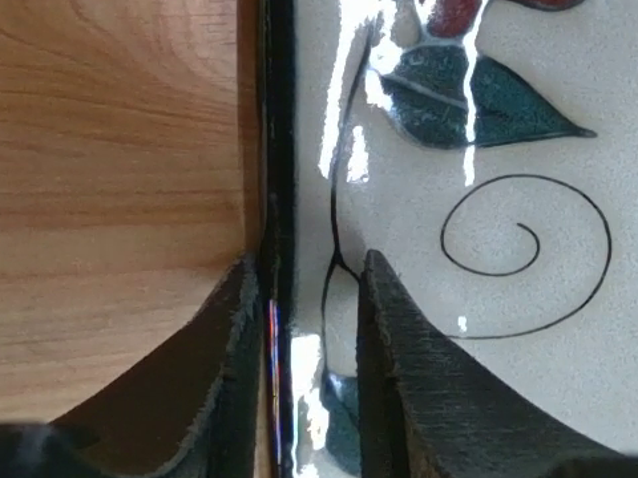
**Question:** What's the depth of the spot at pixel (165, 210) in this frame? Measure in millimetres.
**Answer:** The depth is 141 millimeters.

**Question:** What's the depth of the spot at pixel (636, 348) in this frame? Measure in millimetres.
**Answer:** The depth is 168 millimeters.

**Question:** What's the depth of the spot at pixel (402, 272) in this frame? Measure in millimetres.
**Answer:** The depth is 154 millimeters.

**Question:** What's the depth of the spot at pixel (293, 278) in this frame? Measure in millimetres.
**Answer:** The depth is 153 millimeters.

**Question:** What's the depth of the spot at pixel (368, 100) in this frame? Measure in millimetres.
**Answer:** The depth is 138 millimeters.

